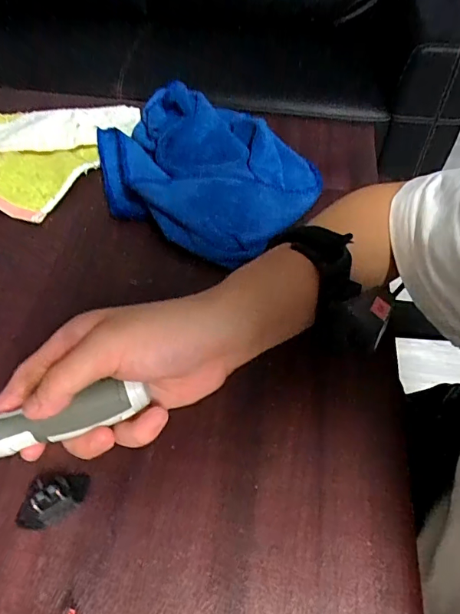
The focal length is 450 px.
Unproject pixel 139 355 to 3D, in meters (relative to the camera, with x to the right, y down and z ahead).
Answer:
(-0.045, 0.024, 0.221)

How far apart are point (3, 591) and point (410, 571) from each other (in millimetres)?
247

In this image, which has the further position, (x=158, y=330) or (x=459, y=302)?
(x=459, y=302)

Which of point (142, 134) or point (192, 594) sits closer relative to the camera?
point (192, 594)

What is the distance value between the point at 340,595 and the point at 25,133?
543 mm

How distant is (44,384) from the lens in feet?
0.735

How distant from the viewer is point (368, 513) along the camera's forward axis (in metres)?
0.294

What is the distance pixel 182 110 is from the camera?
0.483m

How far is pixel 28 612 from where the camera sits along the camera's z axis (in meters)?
0.260

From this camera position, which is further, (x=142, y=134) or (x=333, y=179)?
(x=333, y=179)

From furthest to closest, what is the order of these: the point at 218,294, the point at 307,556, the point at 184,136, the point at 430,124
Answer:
the point at 430,124 > the point at 184,136 > the point at 307,556 > the point at 218,294

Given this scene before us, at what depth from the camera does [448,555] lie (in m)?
0.324

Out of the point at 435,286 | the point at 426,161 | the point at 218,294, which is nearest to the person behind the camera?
the point at 218,294

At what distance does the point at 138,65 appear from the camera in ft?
1.897

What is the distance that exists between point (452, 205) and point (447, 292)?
62 millimetres

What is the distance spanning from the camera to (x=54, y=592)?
266 millimetres

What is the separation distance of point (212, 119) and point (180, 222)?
160 mm

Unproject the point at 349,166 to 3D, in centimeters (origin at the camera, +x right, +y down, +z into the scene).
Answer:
(16.9, -19.7, 63.4)

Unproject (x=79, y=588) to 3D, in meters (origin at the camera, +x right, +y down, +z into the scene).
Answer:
(-0.089, 0.167, 0.267)

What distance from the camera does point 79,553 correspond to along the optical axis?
0.278 metres

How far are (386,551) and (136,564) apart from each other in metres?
0.156

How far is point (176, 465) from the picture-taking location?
1.025 feet

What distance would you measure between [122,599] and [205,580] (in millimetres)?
49
